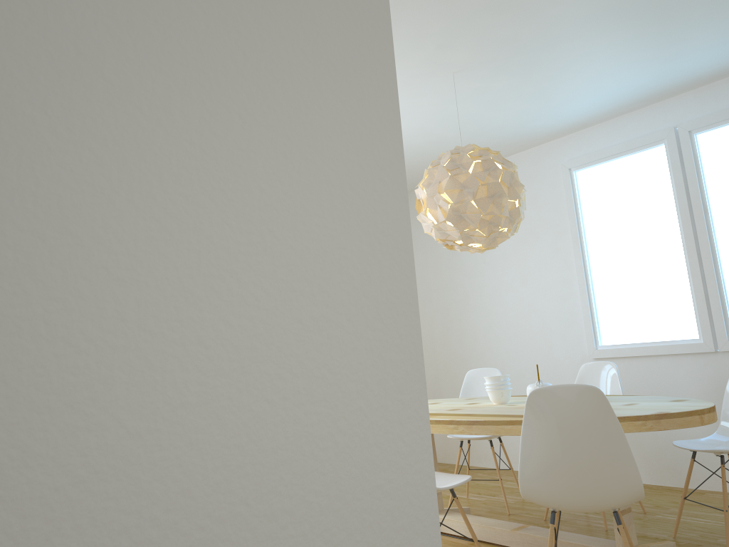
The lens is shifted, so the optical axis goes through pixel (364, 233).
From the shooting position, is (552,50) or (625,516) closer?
(625,516)

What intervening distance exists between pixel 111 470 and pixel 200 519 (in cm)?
5

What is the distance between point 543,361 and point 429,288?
1448mm

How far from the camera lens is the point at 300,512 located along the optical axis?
0.34 metres

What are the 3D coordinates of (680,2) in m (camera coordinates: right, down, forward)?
(1.63, -1.19, 3.24)

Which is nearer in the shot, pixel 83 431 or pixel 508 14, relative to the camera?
pixel 83 431

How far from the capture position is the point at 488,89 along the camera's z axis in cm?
413

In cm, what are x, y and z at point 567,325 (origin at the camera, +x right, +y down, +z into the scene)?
(163, 74, 508)

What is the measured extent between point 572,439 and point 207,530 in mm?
2168

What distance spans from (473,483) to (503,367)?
3.40ft

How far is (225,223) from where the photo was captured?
0.34 m

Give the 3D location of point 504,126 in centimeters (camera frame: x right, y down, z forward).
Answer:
(108, -83, 485)

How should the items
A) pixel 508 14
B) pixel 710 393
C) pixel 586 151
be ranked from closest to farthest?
pixel 508 14 < pixel 710 393 < pixel 586 151

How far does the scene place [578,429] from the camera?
87.3 inches

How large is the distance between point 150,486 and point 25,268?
11 centimetres

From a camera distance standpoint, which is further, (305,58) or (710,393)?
(710,393)

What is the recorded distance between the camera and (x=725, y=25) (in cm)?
353

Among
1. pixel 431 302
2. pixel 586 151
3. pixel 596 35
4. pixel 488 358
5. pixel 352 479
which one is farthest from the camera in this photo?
pixel 431 302

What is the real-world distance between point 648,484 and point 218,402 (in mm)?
4968

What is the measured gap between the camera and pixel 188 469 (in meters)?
0.30

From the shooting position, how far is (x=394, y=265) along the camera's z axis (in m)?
0.42

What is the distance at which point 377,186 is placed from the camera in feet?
1.38

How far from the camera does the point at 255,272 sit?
348 millimetres
